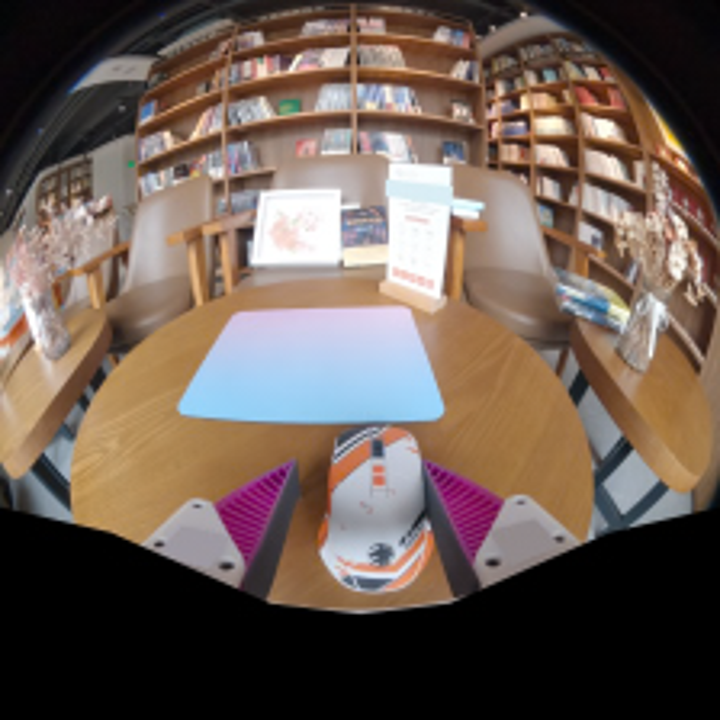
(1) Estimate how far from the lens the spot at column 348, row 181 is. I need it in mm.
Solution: I'd estimate 888mm.
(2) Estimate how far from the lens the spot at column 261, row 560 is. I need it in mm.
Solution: I'd estimate 76mm.
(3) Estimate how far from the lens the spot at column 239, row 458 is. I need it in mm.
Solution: I'd estimate 206mm.
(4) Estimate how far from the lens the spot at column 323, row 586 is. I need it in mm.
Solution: I'd estimate 129mm.
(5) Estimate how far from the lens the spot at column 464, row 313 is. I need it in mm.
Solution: I'd estimate 402mm.
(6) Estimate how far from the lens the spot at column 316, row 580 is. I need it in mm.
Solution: I'd estimate 133mm.
